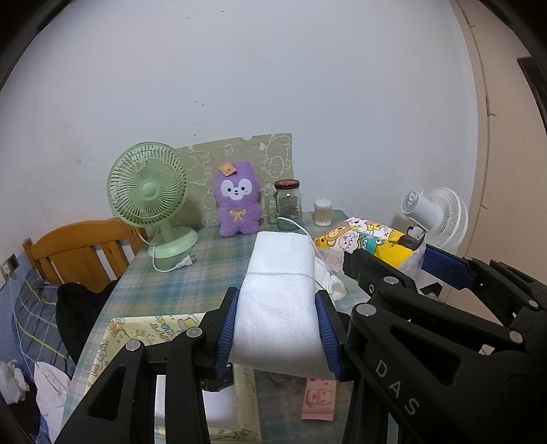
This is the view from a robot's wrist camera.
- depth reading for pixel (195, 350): 2.5 inches
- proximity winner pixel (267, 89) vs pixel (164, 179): Pixel (164, 179)
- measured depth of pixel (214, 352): 2.6 inches
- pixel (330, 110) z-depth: 22.9 inches
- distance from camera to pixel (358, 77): 20.7 inches
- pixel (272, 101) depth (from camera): 21.6 inches
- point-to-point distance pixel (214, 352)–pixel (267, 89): 26.7 inches
